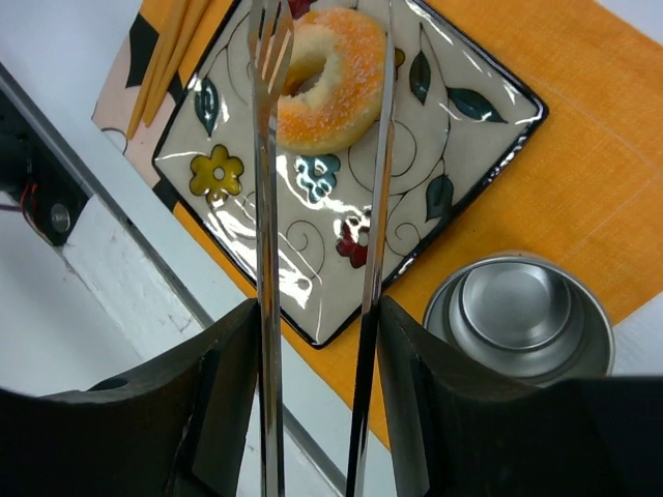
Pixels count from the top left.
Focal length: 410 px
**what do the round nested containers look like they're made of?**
They look like shiny silver metal.

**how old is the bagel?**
can't tell from a photo

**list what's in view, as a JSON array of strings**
["ring-shaped bread", "square floral plate", "metal tongs", "nested metal cups", "orange cloth", "wooden sticks", "black gripper fingers"]

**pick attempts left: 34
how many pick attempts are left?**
There are 34 pick attempts left.

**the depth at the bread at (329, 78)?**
Approx. 235 mm.

